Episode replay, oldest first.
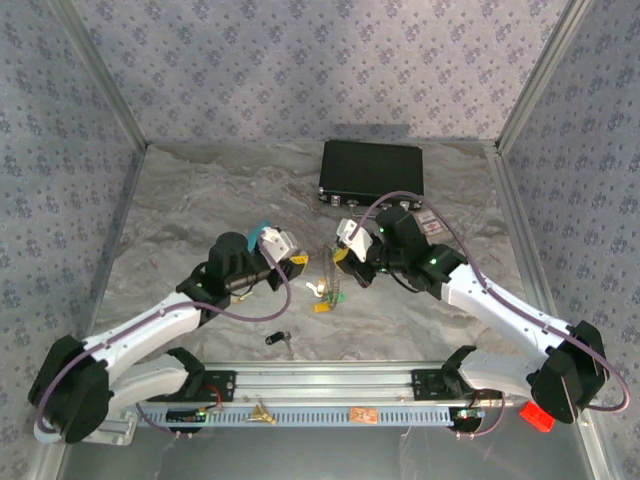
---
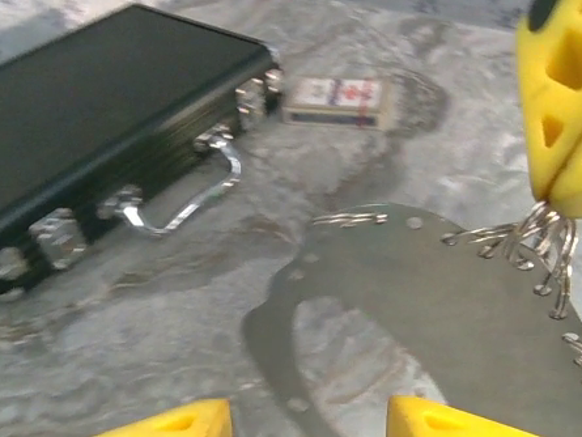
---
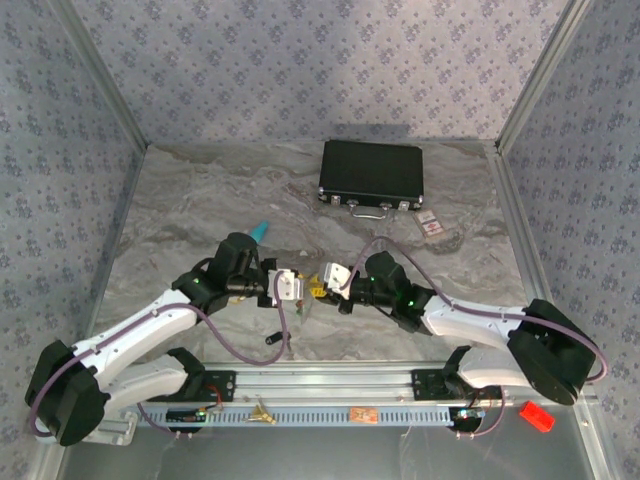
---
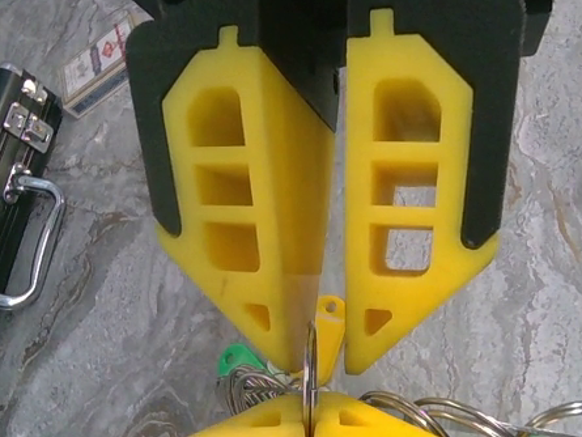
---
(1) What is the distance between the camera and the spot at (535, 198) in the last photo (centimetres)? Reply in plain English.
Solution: I'd estimate 24.4 centimeters.
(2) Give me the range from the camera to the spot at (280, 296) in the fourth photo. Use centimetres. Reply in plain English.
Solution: The camera is 9.4 centimeters from the spot at (280, 296) in the fourth photo.
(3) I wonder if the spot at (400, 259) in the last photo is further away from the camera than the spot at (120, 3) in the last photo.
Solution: Nope.
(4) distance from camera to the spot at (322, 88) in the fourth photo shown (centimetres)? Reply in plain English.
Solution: Maybe 12.8 centimeters.
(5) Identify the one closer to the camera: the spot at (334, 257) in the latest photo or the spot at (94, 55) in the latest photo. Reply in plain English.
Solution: I'd say the spot at (334, 257) in the latest photo.
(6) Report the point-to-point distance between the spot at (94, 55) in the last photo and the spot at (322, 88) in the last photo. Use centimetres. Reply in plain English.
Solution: 39.2 centimeters
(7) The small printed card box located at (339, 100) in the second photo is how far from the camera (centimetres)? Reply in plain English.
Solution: Its depth is about 46.8 centimeters.
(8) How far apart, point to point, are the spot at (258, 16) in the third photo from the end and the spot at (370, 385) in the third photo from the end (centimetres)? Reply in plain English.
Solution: About 51.7 centimeters.
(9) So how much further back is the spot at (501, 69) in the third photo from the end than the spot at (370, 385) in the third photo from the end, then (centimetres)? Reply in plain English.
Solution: by 23.4 centimeters
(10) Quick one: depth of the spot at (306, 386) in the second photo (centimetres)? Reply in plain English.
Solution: That's 28.9 centimeters.
